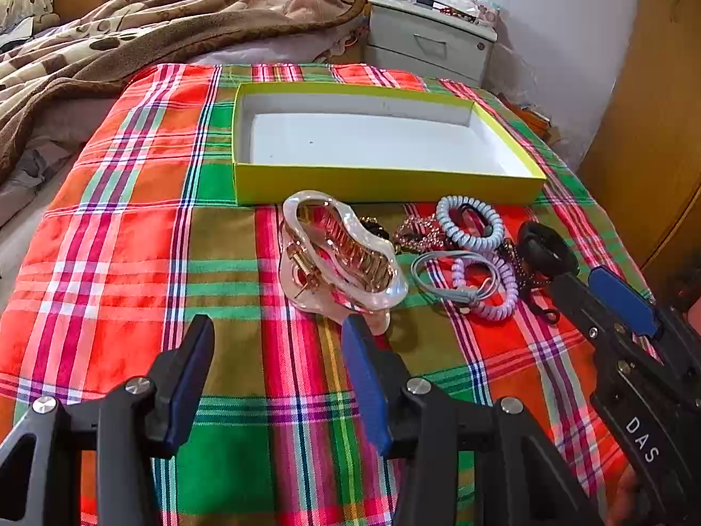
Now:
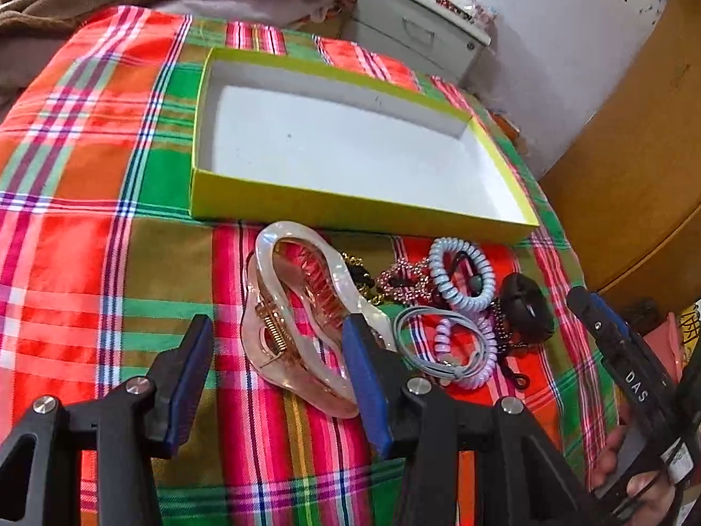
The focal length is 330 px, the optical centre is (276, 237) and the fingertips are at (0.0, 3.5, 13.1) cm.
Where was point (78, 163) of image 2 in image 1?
[146, 179]
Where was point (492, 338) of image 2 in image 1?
[511, 275]
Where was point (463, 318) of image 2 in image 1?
[475, 255]
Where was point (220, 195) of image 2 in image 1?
[256, 183]
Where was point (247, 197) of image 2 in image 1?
[277, 181]
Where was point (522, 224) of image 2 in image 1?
[529, 178]
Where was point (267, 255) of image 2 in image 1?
[294, 213]
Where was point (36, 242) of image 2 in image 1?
[117, 232]
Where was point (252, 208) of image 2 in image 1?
[283, 191]
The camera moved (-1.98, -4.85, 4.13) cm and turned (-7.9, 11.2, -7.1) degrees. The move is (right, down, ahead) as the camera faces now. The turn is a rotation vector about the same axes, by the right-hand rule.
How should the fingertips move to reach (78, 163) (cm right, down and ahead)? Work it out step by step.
In image 1: (146, 179)
Lens distortion: large, but it mostly cancels out here
Corrected for the turn = (146, 179) rotated by (7.9, -11.2, 7.1) degrees = (70, 99)
Shift in y = 99 − 163 = -64 px
Pixels from centre = 99 − 237 = -138 px
Depth = (focal length × move down − pixels from centre × move ahead) ÷ shift = (330 × (-4.85) − (-138) × 4.13) ÷ (-64) = (-1600.5 − (-569.94)) ÷ (-64) = -1030.56 ÷ (-64) = 16.1 cm
Right of the camera ≈ -11.4 cm
Down from the camera ≈ -4.3 cm
From the fingertips = (right, down, depth) − fingertips = (-11.4, -4.3, 16.1) − (0.0, 3.5, 13.1) = (-11.4, -7.8, 3.0) cm
Between the fingers? no
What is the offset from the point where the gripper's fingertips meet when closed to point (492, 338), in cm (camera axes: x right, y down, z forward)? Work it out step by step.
In image 1: (511, 275)
Lens distortion: too large to triangulate
Depth ≈ 17.1 cm
Right of the camera ≈ 13.9 cm
Down from the camera ≈ 6.5 cm
From the fingertips = (right, down, depth) − fingertips = (13.9, 6.5, 17.1) − (0.0, 3.5, 13.1) = (13.9, 3.0, 4.0) cm
Between the fingers? no
